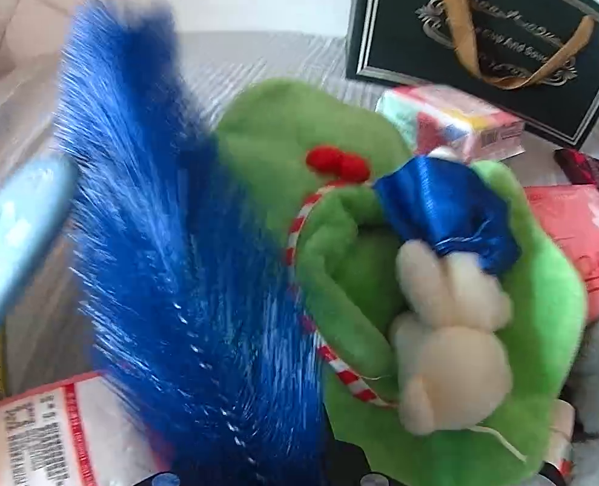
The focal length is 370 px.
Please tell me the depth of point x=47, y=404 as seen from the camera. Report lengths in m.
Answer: Roughly 0.09 metres from the viewpoint.
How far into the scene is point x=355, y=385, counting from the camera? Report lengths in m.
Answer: 0.13 metres, roughly.
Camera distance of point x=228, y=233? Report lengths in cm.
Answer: Roughly 10 centimetres from the viewpoint.
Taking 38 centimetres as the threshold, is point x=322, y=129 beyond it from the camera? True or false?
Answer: false
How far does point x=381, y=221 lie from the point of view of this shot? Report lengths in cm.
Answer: Around 15 centimetres.
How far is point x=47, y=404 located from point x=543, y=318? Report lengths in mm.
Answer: That's roughly 196 millimetres.
